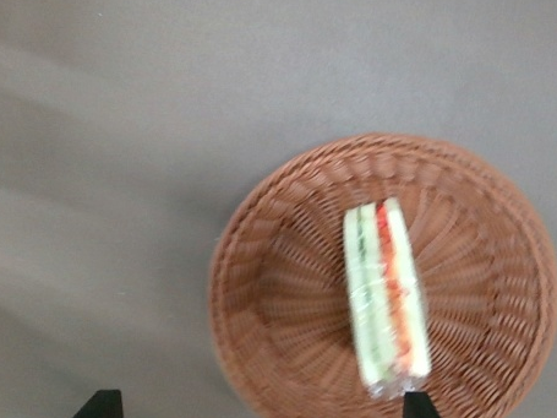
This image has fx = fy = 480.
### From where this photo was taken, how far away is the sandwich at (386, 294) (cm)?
34.8 centimetres

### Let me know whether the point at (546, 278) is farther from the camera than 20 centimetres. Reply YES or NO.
YES

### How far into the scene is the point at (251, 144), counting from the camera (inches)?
17.1 inches

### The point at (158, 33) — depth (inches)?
16.9 inches

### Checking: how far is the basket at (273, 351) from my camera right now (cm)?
44.6 centimetres

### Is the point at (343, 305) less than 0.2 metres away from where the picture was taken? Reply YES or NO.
NO

